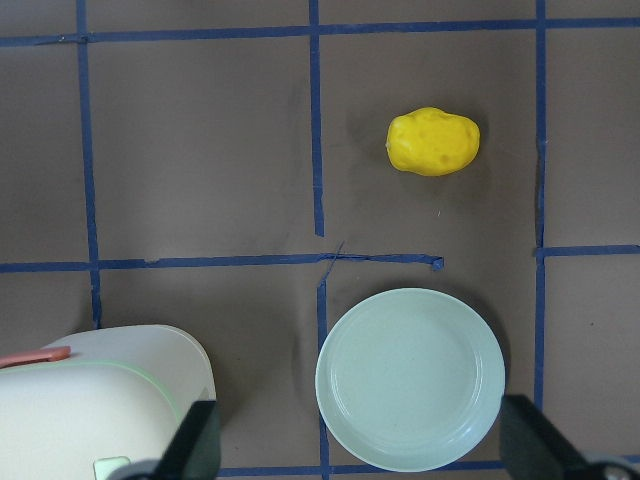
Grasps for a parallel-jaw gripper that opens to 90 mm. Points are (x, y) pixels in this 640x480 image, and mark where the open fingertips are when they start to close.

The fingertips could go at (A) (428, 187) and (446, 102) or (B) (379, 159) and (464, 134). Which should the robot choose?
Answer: A

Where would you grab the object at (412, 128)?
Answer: [[417, 185], [441, 102]]

